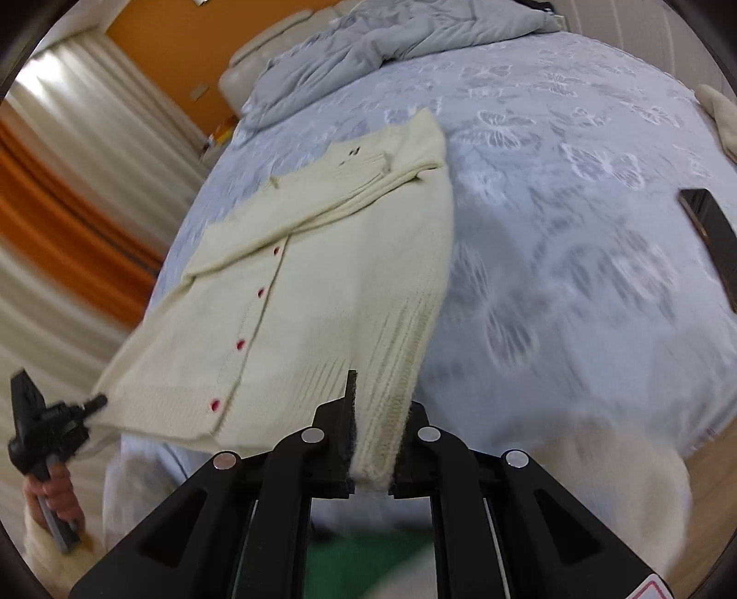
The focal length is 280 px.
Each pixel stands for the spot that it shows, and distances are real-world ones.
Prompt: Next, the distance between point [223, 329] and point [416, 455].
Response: 276 millimetres

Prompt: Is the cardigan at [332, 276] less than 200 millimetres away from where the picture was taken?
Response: Nope

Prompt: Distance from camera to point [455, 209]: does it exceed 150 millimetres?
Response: Yep

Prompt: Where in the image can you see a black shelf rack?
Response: No black shelf rack in this image

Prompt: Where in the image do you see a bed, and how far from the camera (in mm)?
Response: [576, 193], 234 millimetres

